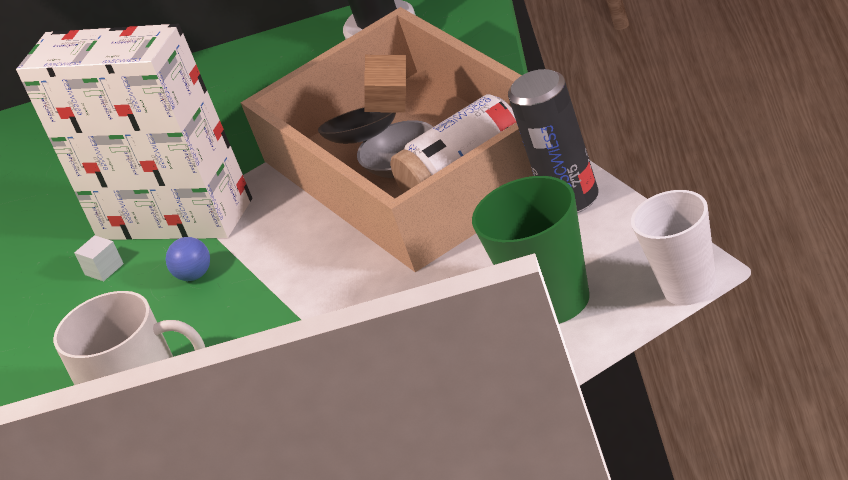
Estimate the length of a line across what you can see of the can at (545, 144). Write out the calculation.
True size: about 5.2 cm
Edges: (526, 151), (580, 133)
Apparent size = sqrt((580 - 526)^2 + (151 - 133)^2) = 57 px
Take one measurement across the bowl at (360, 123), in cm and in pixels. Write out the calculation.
True size: about 7.5 cm
Edges: (322, 135), (395, 114)
Apparent size = sqrt((395 - 322)^2 + (135 - 114)^2) = 76 px
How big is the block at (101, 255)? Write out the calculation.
True size: about 4.2 cm
Edges: (83, 271), (114, 245)
Apparent size = sqrt((114 - 83)^2 + (271 - 245)^2) = 40 px
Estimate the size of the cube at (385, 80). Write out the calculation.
True size: about 5.5 cm
Edges: (385, 55), (385, 111)
Apparent size = 111 - 55 = 56 px
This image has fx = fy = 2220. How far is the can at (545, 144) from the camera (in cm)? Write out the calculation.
Depth = focal length * true size / apparent size = 2220 * 5.2 / 57 = 202.5 cm
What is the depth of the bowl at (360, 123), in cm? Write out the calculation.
Depth = focal length * true size / apparent size = 2220 * 7.5 / 76 = 219.1 cm
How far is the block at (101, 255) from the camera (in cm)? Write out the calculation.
Depth = focal length * true size / apparent size = 2220 * 4.2 / 40 = 233.1 cm
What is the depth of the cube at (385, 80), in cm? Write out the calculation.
Depth = focal length * true size / apparent size = 2220 * 5.5 / 56 = 218.0 cm
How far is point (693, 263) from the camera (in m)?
1.87
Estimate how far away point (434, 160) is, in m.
2.08
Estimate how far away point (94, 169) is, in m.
2.19
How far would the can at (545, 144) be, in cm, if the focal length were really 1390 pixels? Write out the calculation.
Depth = focal length * true size / apparent size = 1390 * 5.2 / 57 = 126.8 cm
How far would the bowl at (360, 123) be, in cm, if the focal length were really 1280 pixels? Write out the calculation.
Depth = focal length * true size / apparent size = 1280 * 7.5 / 76 = 126.3 cm
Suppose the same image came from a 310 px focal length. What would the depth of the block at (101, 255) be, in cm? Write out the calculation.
Depth = focal length * true size / apparent size = 310 * 4.2 / 40 = 32.5 cm
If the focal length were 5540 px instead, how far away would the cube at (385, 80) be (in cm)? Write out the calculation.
Depth = focal length * true size / apparent size = 5540 * 5.5 / 56 = 544.1 cm
